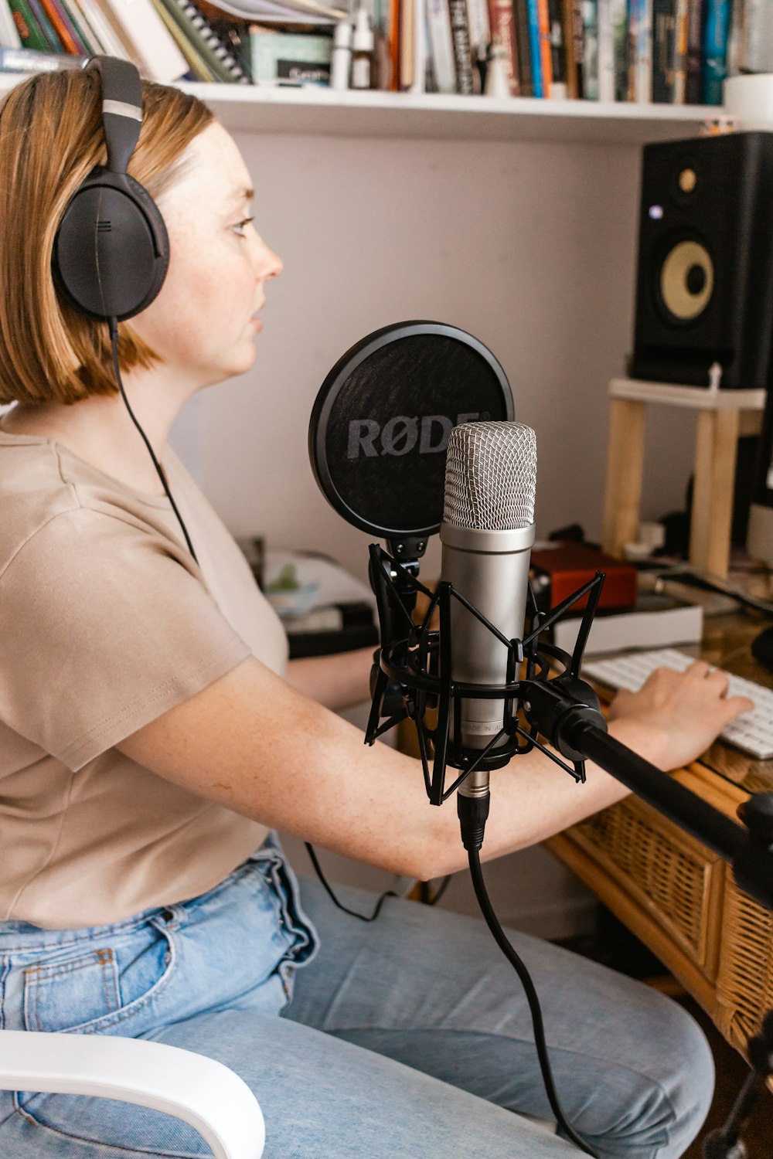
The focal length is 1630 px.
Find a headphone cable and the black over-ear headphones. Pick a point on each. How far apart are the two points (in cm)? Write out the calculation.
Headphone cable: at (143, 433), depth ≈ 118.9 cm
Black over-ear headphones: at (113, 215), depth ≈ 111.4 cm
Gap across the image ≈ 14.3 cm
Depth gap = 118.9 - 111.4 = 7.5 cm
Total distance = √(gap across the image² + depth gap²) = √(14.3² + 7.5²) = 16.1 cm
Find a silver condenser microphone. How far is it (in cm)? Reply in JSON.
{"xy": [485, 561], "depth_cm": 86.3}
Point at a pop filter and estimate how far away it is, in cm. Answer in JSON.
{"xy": [399, 424], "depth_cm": 97.7}
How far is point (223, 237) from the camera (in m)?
1.233
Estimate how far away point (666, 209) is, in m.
1.664
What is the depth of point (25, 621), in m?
1.064
